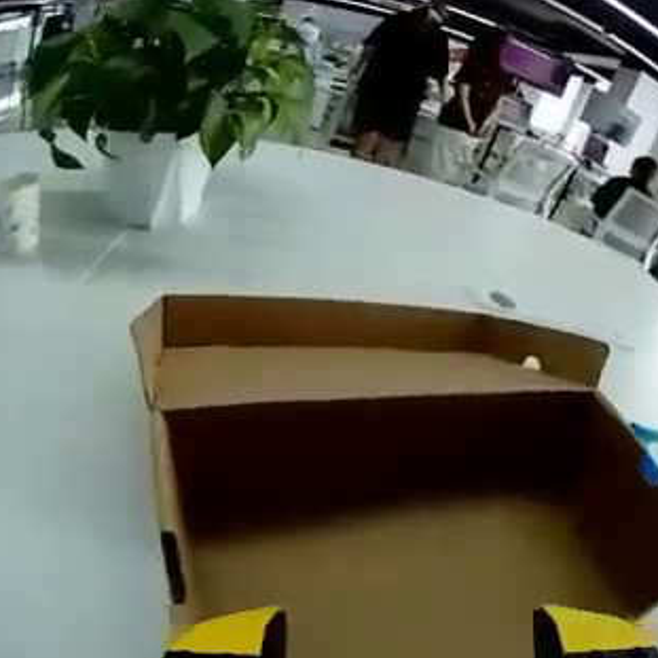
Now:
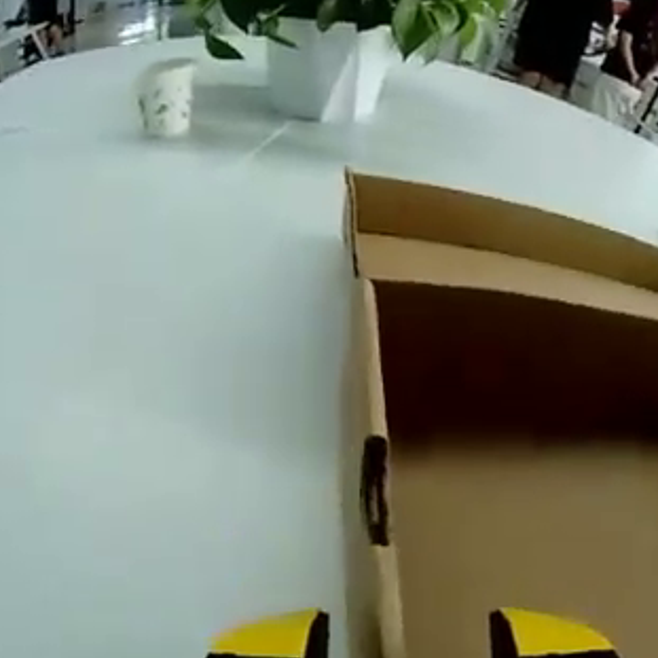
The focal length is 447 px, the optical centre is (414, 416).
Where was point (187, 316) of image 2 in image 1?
[44, 440]
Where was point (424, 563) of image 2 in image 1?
hidden
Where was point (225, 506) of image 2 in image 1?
[94, 601]
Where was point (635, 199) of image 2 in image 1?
[450, 260]
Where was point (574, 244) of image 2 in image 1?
[371, 325]
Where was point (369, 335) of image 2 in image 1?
[160, 460]
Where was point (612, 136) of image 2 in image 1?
[440, 195]
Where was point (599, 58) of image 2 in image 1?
[436, 111]
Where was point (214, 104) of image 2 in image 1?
[61, 213]
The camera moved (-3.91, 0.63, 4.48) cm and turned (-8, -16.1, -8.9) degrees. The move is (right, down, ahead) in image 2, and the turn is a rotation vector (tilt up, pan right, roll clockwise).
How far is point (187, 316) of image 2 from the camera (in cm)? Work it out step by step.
Same point in image 1: (44, 440)
Lens distortion: too large to triangulate
Depth by eye ≈ 23.1 cm
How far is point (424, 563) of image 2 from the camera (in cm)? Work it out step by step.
Same point in image 1: hidden, so can't triangulate
Depth by eye ≈ 18.3 cm
